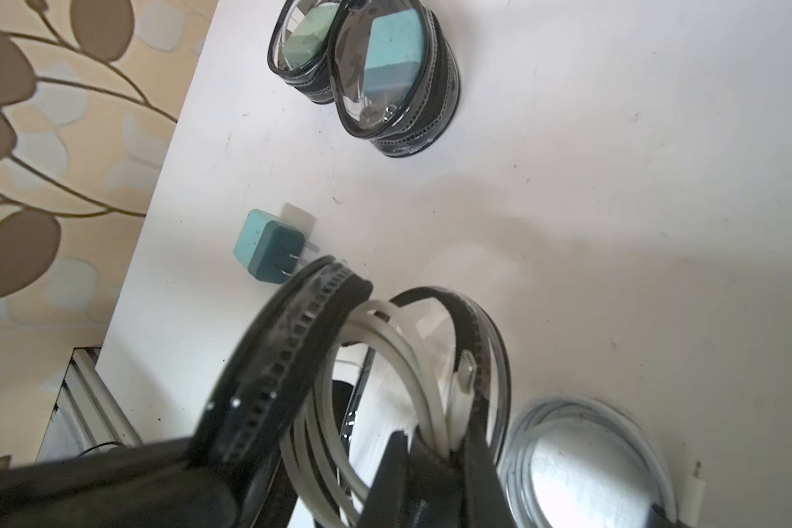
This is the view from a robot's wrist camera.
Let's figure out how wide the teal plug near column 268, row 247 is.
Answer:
About 0.05 m across.
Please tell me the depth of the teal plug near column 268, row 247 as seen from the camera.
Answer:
The teal plug near column 268, row 247 sits about 0.24 m away.
